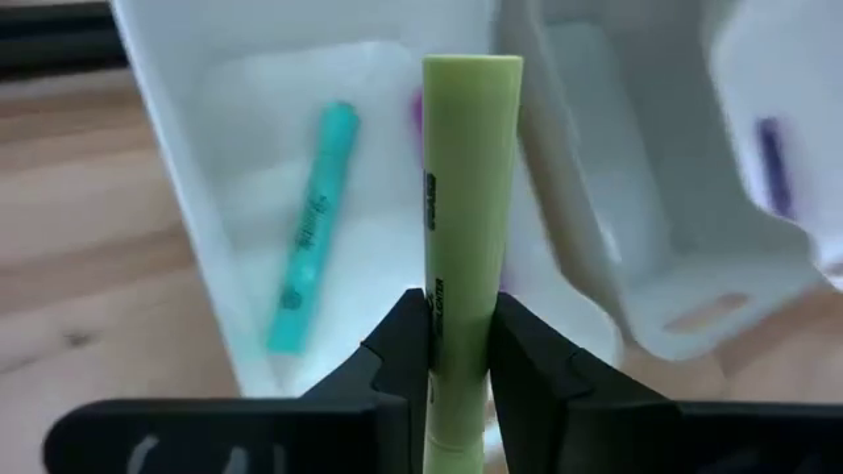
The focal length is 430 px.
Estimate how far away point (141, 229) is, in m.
0.19
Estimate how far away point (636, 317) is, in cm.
17.5
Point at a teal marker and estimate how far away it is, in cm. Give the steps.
Pixel: (314, 225)
Opposite edges: (284, 353), (346, 103)
Size in the image = sqrt((346 - 284)^2 + (353 - 103)^2) = 258 px
Physical size ≈ 11.9 cm
Depth = focal length * physical size / size in the image = 430 * 11.9 / 258 = 19.8 cm
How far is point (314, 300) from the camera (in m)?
0.20
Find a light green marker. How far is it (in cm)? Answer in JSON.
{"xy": [466, 198], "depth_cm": 7.9}
